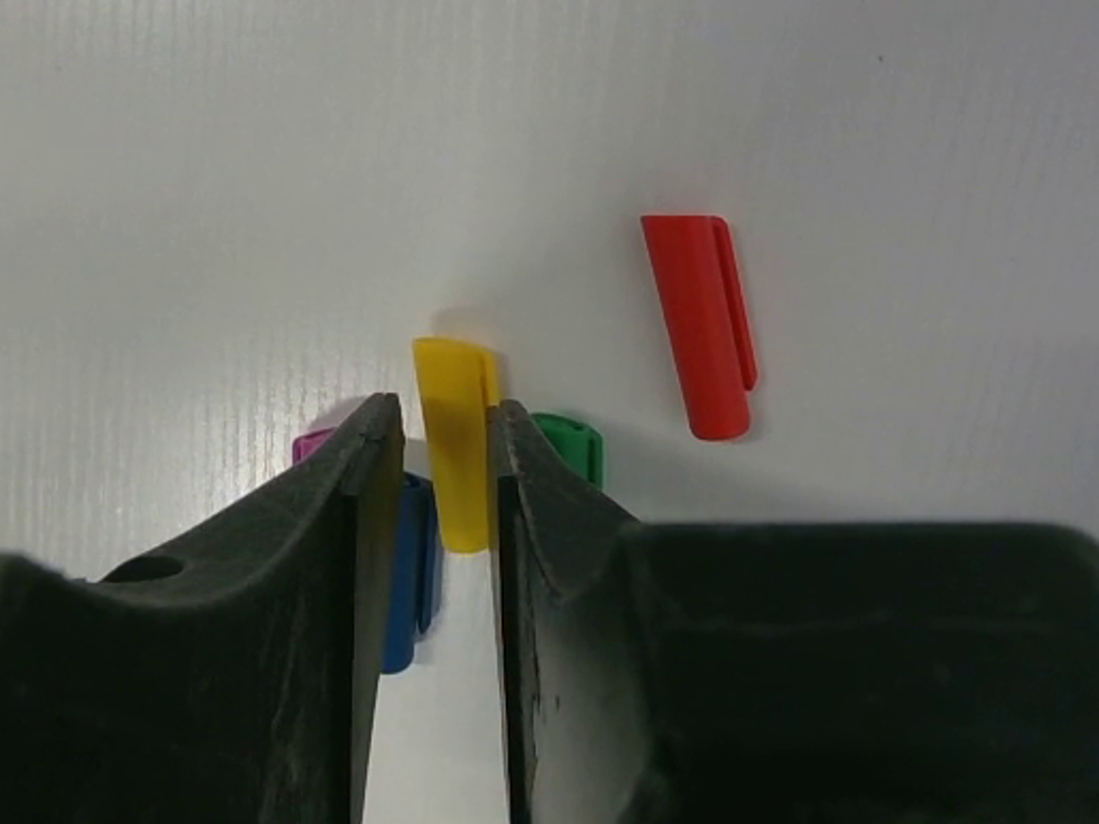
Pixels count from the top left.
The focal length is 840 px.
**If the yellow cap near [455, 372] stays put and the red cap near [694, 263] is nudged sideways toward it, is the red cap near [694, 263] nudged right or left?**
left

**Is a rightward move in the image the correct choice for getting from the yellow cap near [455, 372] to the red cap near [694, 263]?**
yes

